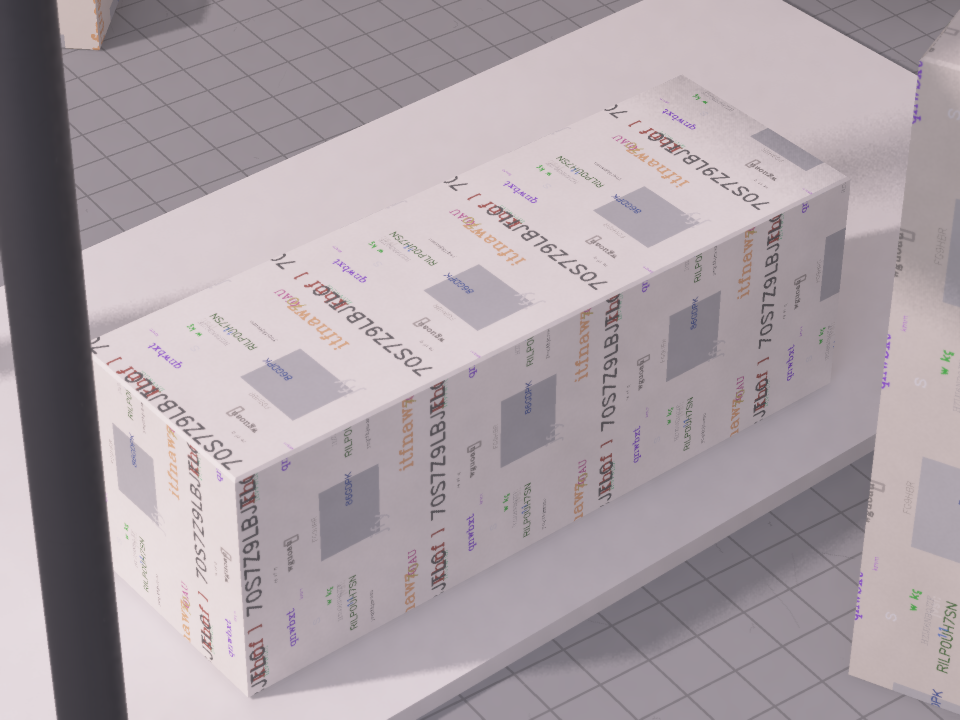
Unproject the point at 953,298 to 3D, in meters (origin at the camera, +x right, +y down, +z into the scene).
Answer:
(0.105, -0.014, 0.635)

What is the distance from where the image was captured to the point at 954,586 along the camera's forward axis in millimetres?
682

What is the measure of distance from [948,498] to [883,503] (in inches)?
0.69

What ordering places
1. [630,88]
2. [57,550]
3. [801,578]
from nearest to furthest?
[57,550]
[801,578]
[630,88]

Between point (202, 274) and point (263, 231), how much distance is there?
0.090 ft

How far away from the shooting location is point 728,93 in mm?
919

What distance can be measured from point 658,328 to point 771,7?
0.258 m

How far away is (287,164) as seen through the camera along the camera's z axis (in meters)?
0.885

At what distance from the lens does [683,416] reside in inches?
29.94

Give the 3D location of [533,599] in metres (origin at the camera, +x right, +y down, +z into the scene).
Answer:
(0.014, 0.061, 0.729)

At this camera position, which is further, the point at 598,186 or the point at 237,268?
the point at 237,268

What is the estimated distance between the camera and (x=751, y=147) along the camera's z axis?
0.767 m

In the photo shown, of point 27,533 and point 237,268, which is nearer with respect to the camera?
point 27,533

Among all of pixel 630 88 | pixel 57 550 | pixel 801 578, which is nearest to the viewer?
pixel 57 550

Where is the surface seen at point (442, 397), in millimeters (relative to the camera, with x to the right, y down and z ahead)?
(-9, 9, 691)

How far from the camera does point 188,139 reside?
907mm

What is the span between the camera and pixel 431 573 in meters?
0.723

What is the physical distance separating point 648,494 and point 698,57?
0.222 meters

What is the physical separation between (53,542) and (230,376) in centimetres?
11.5

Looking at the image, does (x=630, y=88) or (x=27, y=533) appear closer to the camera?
(x=27, y=533)

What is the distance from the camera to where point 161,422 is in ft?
2.219

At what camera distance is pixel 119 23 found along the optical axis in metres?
0.962

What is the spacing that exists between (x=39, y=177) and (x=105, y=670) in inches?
4.99
